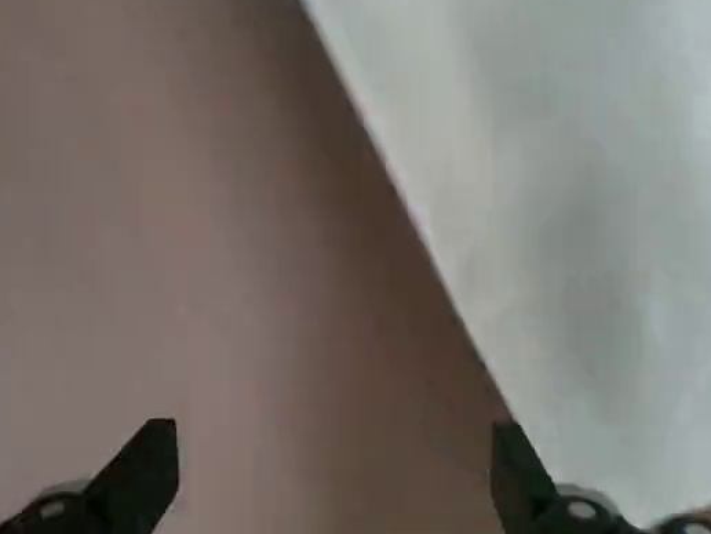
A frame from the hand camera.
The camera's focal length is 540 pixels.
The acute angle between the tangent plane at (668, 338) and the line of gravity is 88°.
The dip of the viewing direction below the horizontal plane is 68°.
